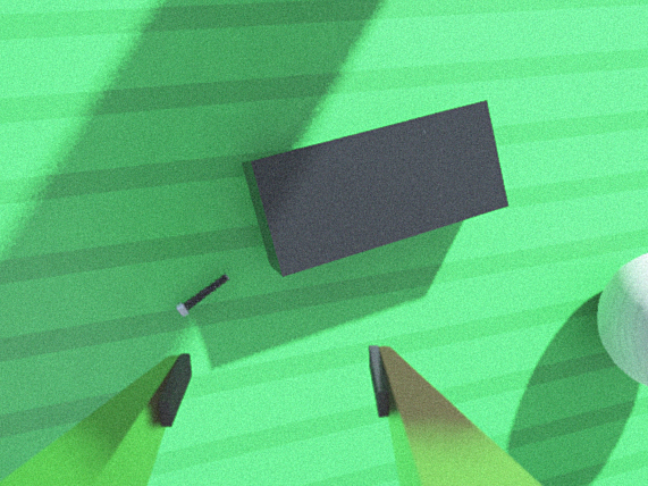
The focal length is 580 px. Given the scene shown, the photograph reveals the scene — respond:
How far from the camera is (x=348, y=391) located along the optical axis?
253mm

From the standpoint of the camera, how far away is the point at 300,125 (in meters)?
0.234

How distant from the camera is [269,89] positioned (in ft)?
0.754

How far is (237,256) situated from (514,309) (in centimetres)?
13.1

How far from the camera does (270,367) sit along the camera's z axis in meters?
0.243

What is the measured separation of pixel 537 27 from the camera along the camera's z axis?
25.6cm

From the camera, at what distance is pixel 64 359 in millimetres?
222

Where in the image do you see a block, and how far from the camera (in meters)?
(376, 186), 0.215 meters

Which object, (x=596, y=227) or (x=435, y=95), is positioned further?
(x=596, y=227)

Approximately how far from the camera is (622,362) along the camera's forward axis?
250mm

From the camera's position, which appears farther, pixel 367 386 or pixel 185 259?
pixel 367 386

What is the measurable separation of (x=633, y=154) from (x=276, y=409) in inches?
8.09

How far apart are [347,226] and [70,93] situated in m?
0.112

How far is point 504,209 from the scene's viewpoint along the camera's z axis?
0.860 ft

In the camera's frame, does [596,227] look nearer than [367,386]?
No

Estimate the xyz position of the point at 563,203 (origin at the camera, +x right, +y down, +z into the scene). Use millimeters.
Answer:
(112, -18, 270)

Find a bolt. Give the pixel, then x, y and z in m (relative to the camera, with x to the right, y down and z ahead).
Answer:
(200,295), at (-0.048, 0.021, 0.228)

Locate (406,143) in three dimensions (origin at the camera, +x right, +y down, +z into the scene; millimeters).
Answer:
(31, -37, 217)
